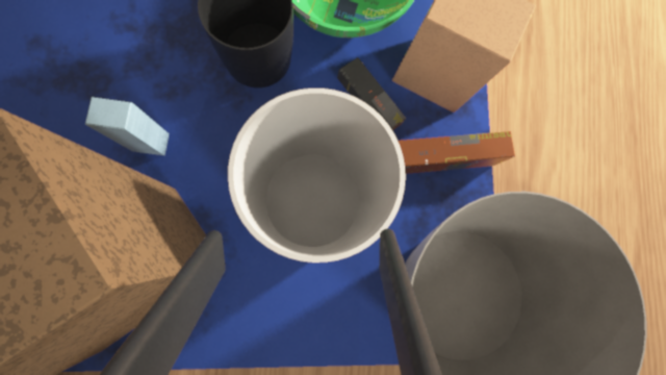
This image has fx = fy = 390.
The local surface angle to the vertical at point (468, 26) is 90°.
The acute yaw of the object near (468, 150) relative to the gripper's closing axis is 6°.
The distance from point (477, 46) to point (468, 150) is 80 mm.
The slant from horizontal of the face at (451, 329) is 0°.
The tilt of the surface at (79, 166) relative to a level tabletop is 90°.
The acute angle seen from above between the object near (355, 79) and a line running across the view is 53°.
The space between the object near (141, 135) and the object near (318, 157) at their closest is 80 mm.
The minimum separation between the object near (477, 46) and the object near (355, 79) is 18 mm.
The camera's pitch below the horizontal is 80°.
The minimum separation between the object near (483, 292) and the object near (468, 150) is 43 mm.
